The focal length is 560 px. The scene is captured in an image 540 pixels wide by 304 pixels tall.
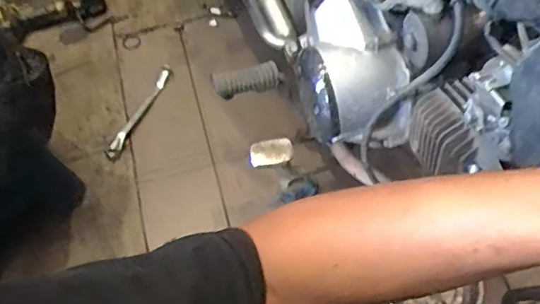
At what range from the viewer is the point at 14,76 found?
0.756 metres

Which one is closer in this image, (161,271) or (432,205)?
(432,205)

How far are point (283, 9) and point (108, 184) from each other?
469 mm

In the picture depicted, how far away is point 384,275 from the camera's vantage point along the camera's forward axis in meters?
0.313

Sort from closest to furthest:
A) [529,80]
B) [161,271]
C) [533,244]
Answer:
[533,244] < [161,271] < [529,80]

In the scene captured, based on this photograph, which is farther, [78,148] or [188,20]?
[188,20]

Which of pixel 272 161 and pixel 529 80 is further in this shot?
pixel 272 161

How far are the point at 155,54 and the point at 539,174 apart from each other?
43.67 inches

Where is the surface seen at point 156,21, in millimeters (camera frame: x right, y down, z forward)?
(-269, -309, 1322)

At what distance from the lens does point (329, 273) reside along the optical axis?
1.080 ft

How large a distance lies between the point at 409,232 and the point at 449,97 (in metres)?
0.385

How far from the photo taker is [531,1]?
0.458 m

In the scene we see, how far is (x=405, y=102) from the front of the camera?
0.656m

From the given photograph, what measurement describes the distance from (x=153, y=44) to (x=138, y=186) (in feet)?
1.308

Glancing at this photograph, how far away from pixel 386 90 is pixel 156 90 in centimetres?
63.8

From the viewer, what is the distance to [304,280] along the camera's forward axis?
0.338 metres

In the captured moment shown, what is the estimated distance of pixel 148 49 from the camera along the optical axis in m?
1.308

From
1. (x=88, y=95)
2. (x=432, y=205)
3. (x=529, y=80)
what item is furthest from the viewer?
(x=88, y=95)

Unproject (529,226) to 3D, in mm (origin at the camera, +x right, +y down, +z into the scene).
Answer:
(120, 34, 257)

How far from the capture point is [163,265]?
33.4cm

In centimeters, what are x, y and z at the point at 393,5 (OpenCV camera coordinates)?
(13.7, -16.3, 62.0)

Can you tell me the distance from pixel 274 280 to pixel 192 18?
3.477 ft

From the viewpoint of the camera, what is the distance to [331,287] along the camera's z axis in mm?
333
